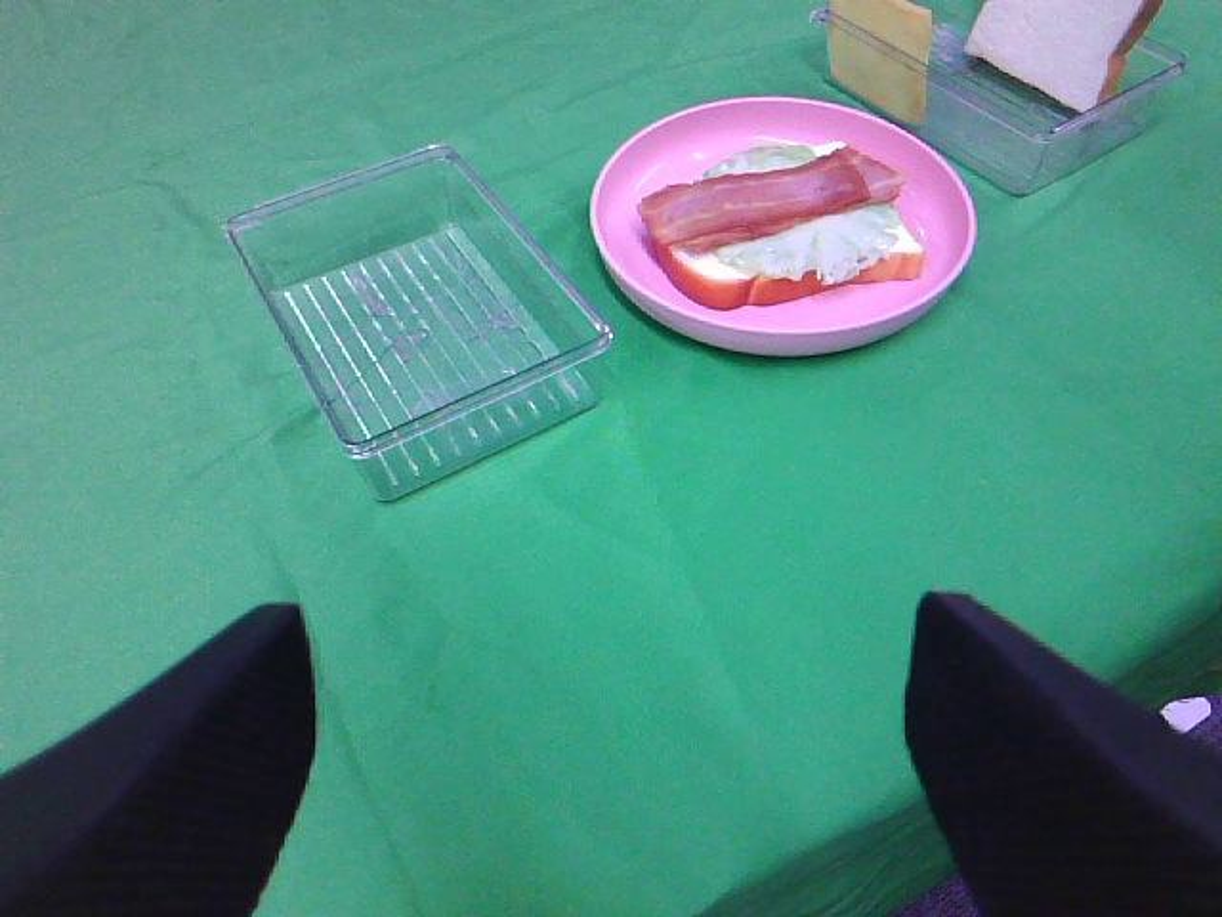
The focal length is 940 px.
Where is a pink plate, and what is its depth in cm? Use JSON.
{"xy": [676, 148], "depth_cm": 58.4}
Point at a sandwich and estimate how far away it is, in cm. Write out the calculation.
Pixel: (787, 220)
Endpoints: (651, 247), (893, 201)
Size in pixels = sqrt((893 - 651)^2 + (247 - 201)^2) = 246 px
Physical size: about 13.8 cm
Depth = focal length * physical size / size in pixels = 940 * 13.8 / 246 = 52.7 cm
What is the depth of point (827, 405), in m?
0.470
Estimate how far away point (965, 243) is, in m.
0.504
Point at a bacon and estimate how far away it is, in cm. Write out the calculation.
Pixel: (701, 214)
Endpoints: (648, 227), (896, 172)
Size in pixels = sqrt((896 - 648)^2 + (227 - 172)^2) = 254 px
Physical size: about 14.8 cm
Depth = focal length * physical size / size in pixels = 940 * 14.8 / 254 = 54.8 cm
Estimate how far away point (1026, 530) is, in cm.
42.1
